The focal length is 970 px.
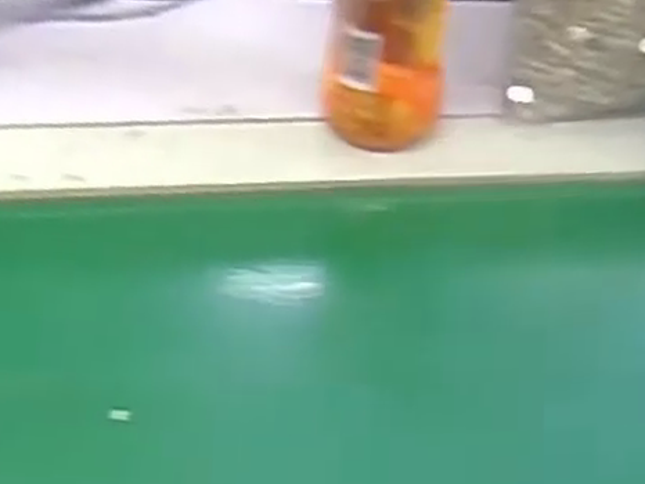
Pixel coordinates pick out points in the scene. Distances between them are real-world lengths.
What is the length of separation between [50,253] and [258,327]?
16.6 cm

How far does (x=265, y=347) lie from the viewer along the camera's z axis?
2.455ft

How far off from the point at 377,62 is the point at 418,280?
0.795ft

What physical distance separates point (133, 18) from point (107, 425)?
0.991 ft

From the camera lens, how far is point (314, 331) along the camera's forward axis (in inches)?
29.32

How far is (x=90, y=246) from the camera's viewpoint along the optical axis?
2.452 feet

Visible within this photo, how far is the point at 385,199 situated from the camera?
1.906 feet

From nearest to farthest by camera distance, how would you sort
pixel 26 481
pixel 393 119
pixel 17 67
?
pixel 393 119 < pixel 17 67 < pixel 26 481

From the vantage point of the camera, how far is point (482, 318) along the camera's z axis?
2.310 feet

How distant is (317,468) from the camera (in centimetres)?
73.2

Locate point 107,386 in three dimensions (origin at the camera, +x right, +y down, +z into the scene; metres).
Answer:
(-0.166, 0.112, 0.747)

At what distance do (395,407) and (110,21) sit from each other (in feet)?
1.095

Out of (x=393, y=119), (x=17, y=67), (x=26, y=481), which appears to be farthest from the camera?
(x=26, y=481)

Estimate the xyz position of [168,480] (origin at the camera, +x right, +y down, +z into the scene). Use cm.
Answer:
(-11.8, 18.3, 73.2)

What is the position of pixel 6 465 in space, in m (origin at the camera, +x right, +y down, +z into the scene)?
(-0.238, 0.168, 0.723)

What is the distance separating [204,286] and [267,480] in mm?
157

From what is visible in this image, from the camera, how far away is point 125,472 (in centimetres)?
73.3

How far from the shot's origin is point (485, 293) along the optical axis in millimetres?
704

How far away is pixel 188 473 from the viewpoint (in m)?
0.733

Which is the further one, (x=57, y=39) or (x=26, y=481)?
(x=26, y=481)

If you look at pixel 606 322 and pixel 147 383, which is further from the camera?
pixel 147 383

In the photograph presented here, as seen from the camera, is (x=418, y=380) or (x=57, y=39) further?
(x=418, y=380)

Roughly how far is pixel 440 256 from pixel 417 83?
21.3 cm
